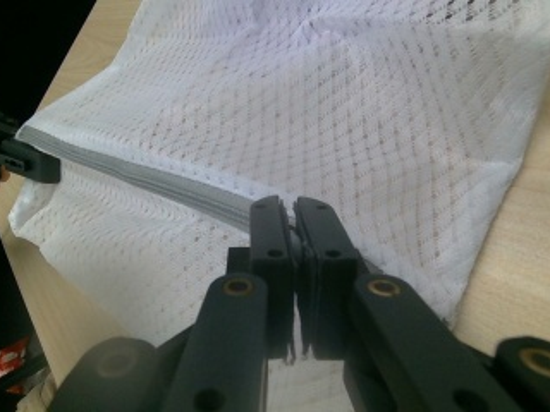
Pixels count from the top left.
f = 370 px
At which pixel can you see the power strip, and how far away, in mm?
I can't see the power strip here.
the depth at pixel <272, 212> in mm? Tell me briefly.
Pixel <272, 212> sits about 96 mm away.
